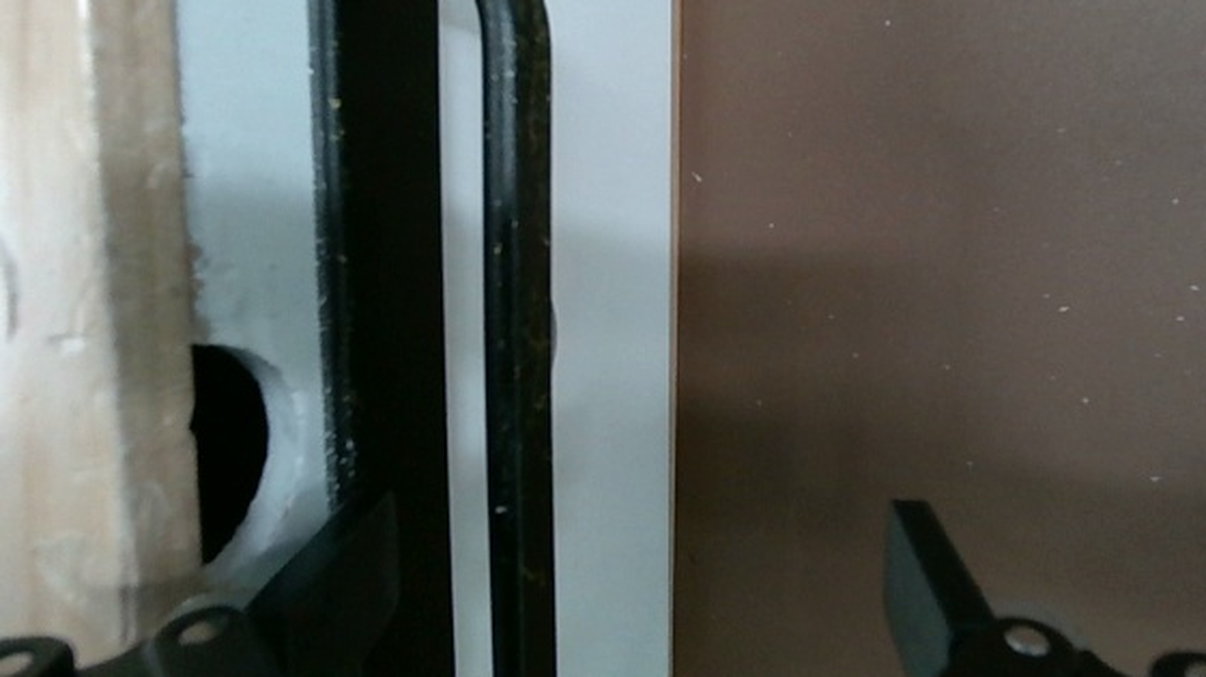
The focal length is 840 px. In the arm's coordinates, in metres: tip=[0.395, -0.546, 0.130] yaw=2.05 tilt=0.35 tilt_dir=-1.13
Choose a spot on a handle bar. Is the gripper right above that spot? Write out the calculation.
Handle bar: pixel (514, 353)
Going straight down, the gripper lands at: (802, 378)
Offset right in the picture ≈ -0.013 m
Offset up in the picture ≈ 0.043 m
Picture right, in the arm's axes = (cos(yaw), sin(yaw)) = (cos(2.05), sin(2.05)) = (-0.461, 0.887)
Picture up, in the arm's axes = (-sin(yaw), cos(yaw)) = (-0.887, -0.461)
Move = offset right × picture right + offset up × picture up = -0.013 × (-0.461, 0.887) + 0.043 × (-0.887, -0.461) = (-0.032, -0.031) m
Target = tip + move = (0.395, -0.546) + (-0.032, -0.031) = (0.363, -0.577) m
Distance to move = √((-0.032)² + (-0.031)²) = 0.045 m
Lined up (within 0.02 m)? 0.045 ≥ 0.02, so no
